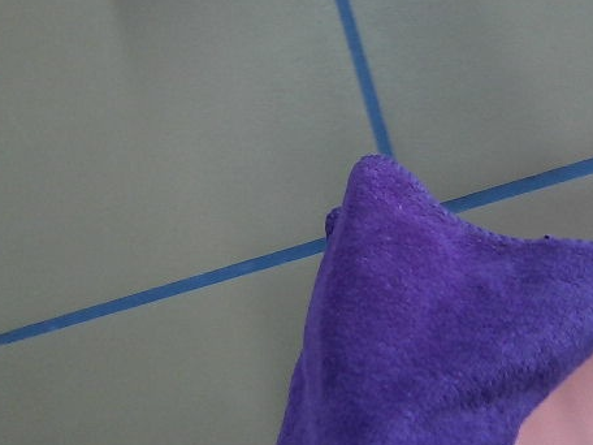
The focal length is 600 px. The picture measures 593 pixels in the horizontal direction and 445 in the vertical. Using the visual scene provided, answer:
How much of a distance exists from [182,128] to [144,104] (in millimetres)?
42

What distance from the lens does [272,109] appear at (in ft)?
1.522

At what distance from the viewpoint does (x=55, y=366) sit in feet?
1.573

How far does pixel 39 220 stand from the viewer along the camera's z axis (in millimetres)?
503

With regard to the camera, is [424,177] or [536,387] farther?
[424,177]

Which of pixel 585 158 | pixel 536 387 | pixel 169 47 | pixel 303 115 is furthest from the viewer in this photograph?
pixel 169 47

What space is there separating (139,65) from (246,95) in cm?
10.2

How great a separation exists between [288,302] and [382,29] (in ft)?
0.712

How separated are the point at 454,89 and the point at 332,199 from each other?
0.390ft

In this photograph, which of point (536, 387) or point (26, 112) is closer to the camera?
point (536, 387)

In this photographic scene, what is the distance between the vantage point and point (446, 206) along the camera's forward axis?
1.381 ft

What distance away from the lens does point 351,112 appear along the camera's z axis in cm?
44.7

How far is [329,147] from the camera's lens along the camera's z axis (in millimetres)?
448

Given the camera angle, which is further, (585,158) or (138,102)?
(138,102)

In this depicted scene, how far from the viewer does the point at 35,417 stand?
0.477m

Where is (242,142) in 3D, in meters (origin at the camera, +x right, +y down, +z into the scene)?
(-0.042, -0.062, 0.466)

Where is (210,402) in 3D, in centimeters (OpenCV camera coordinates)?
(-6.3, 13.0, 44.4)

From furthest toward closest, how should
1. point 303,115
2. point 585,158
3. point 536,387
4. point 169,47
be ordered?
point 169,47, point 303,115, point 585,158, point 536,387

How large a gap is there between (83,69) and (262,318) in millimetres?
267

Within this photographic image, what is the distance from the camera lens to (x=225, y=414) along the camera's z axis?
1.442 feet

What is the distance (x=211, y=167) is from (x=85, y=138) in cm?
11.9

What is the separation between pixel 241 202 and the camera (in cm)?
46.0

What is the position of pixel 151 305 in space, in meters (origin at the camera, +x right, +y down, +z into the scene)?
(-0.112, 0.063, 0.467)
